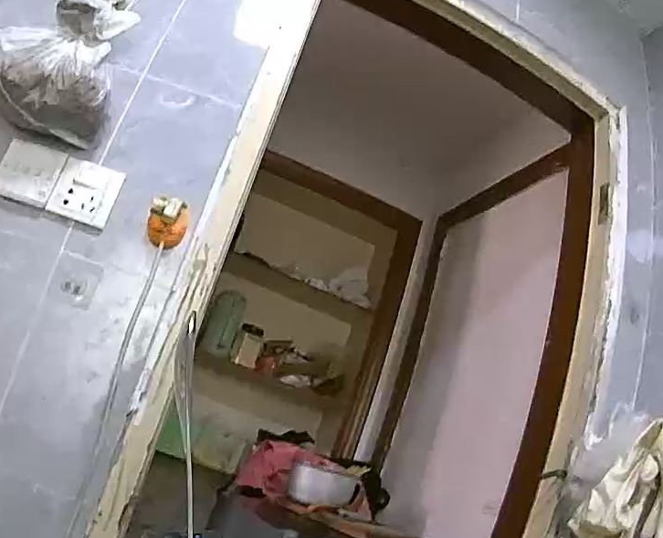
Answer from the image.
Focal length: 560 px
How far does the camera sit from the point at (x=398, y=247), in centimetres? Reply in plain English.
From where the picture was taken, the point at (x=398, y=247) is about 229.0 cm away.
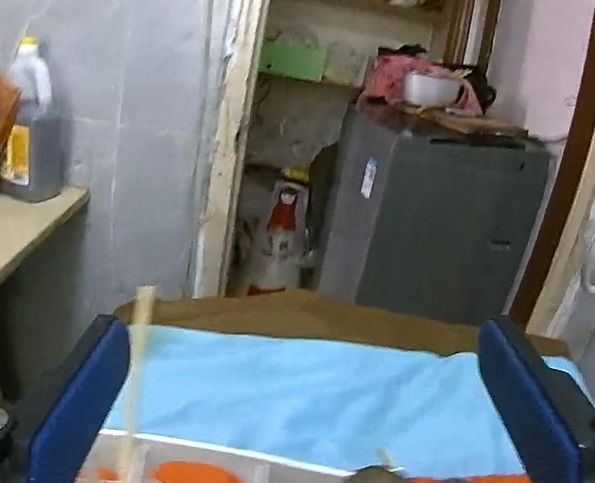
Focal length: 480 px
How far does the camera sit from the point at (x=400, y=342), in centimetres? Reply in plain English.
From where the picture was taken, the point at (x=400, y=342) is about 48.7 cm away.
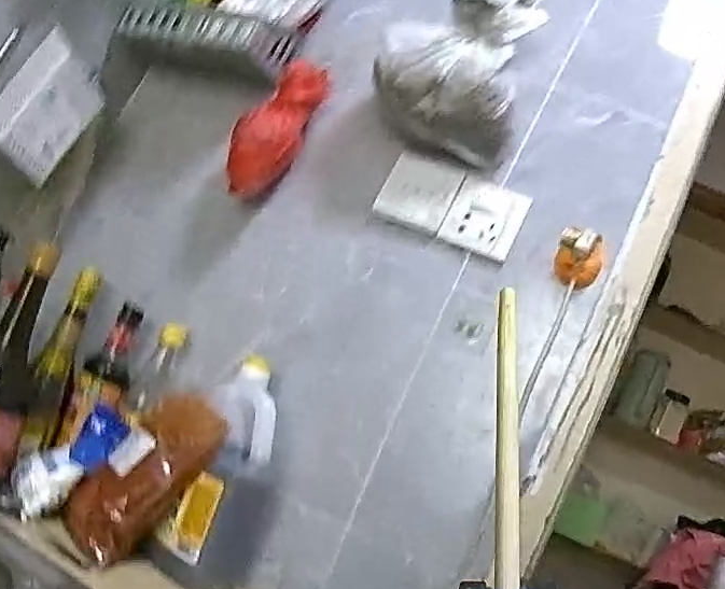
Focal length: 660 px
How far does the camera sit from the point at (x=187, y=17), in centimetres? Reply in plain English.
From where the picture was taken, the point at (x=187, y=17) is about 82.1 cm away.
